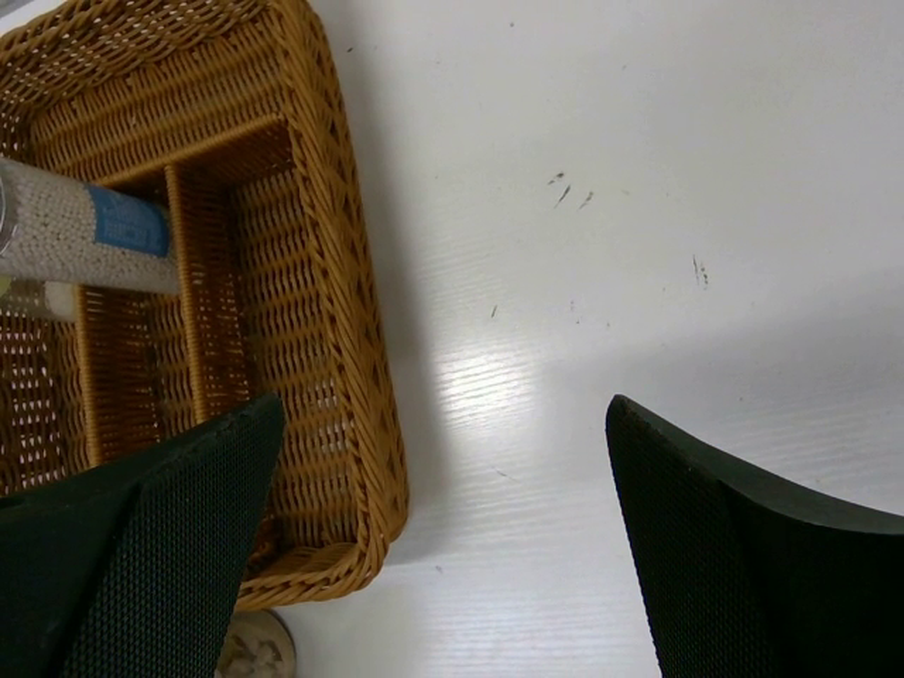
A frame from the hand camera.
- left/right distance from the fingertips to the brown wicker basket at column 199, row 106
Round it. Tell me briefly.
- From here, 7 inches left.
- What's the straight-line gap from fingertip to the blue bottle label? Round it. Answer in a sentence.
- Distance is 11 inches.
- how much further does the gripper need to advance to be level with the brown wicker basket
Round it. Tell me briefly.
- Estimated 12 inches.
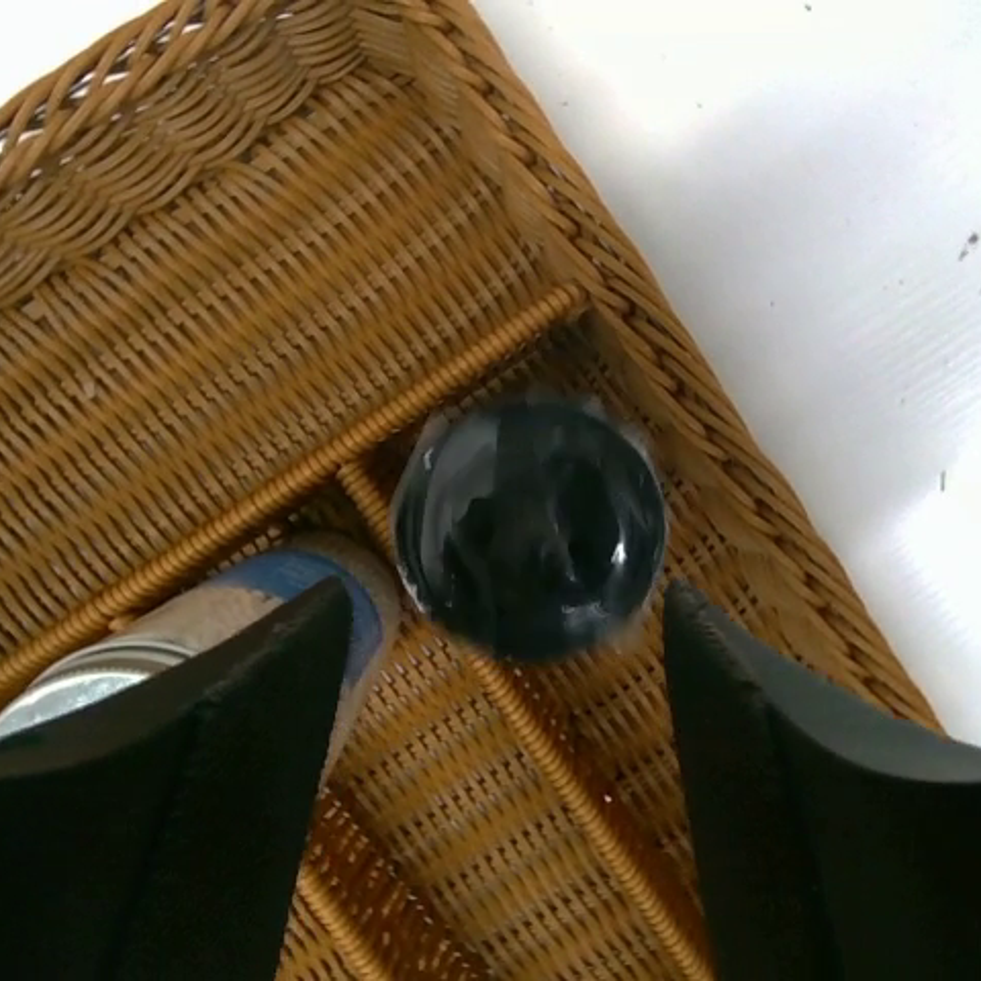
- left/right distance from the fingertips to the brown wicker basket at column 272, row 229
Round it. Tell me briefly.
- From here, 3 inches left.
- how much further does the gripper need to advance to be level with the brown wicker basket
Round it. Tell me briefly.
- Estimated 7 inches.
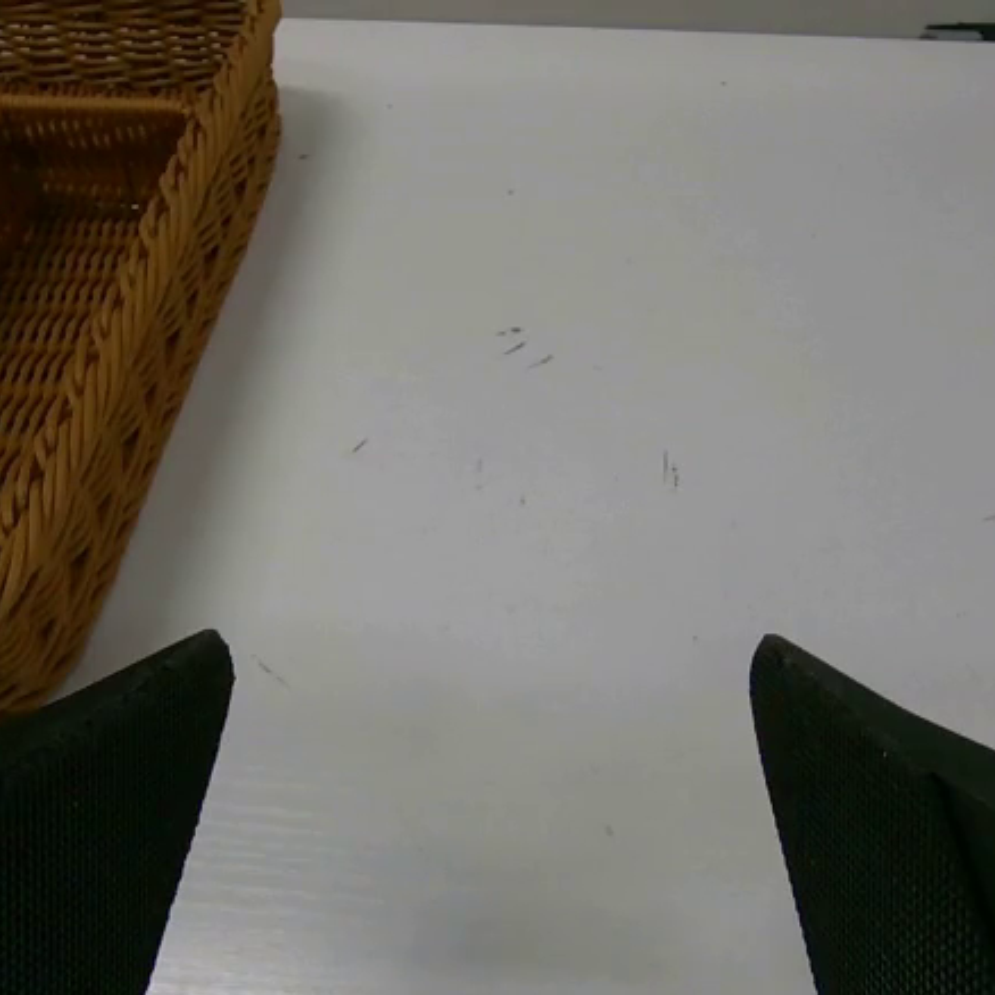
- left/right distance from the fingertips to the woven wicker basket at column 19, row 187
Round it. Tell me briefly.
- From here, 9 inches left.
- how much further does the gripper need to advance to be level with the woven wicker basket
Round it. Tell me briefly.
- Estimated 11 inches.
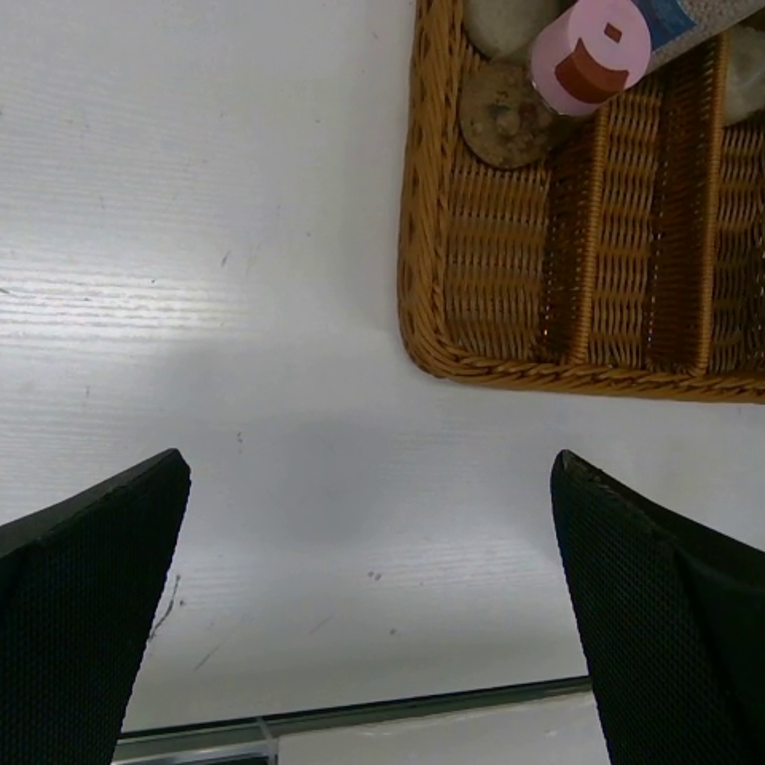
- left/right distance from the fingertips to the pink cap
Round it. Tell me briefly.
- From here, 4 inches right.
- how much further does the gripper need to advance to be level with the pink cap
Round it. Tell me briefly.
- Estimated 9 inches.
